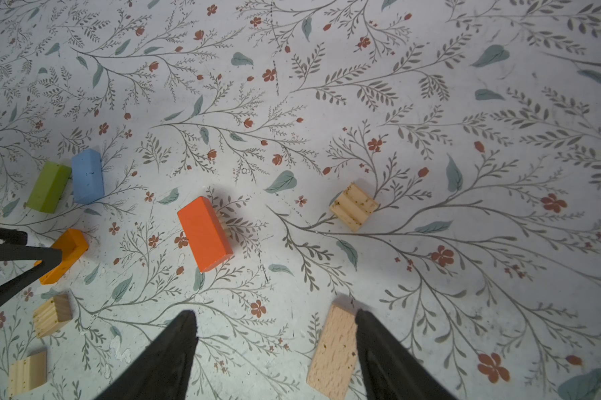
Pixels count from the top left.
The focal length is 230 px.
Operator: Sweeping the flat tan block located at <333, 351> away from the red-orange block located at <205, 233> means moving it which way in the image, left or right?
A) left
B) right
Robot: B
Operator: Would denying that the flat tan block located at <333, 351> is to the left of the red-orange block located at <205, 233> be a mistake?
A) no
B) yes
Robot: A
